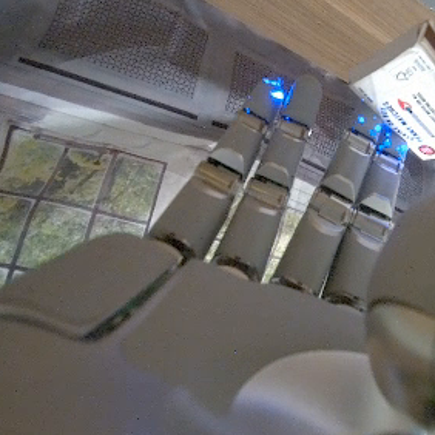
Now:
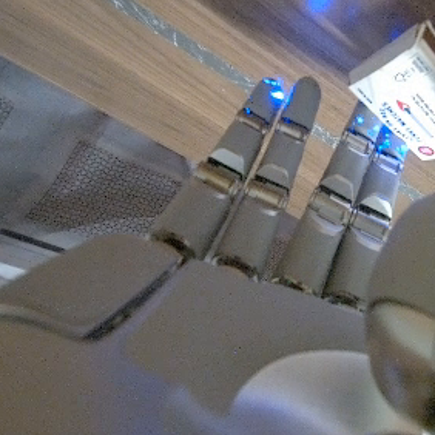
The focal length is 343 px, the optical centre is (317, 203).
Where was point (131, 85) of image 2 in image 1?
out of view
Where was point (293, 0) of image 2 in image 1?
out of view
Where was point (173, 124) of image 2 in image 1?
out of view
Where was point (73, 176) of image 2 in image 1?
[72, 6]
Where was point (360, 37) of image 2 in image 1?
out of view
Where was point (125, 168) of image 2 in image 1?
out of view
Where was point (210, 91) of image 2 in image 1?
out of view
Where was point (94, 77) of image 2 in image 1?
out of view
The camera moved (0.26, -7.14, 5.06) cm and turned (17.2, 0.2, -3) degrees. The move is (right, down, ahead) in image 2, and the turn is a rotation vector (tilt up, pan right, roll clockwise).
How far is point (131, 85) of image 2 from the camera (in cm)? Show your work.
In image 1: out of view, so can't triangulate
Depth ≈ 31.2 cm
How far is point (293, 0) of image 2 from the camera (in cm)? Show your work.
In image 1: out of view, so can't triangulate
Depth ≈ 15.3 cm
